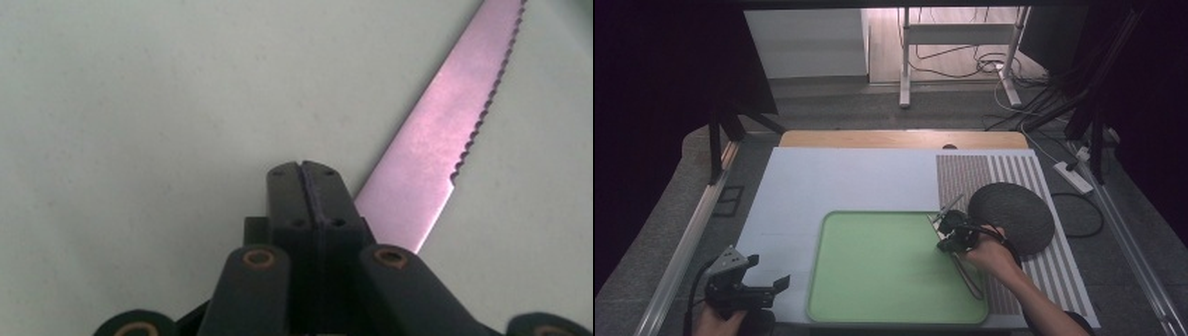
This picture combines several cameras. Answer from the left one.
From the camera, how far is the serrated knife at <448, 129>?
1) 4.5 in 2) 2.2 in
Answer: 1) 4.5 in
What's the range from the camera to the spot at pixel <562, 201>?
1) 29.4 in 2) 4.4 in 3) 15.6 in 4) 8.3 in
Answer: 2) 4.4 in
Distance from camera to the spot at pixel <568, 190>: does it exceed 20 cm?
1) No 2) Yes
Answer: 1) No
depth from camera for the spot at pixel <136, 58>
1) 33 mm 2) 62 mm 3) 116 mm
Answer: 3) 116 mm
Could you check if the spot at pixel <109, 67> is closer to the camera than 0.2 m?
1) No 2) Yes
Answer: 2) Yes
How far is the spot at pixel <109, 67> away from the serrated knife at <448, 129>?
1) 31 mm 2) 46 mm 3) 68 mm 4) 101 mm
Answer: 4) 101 mm
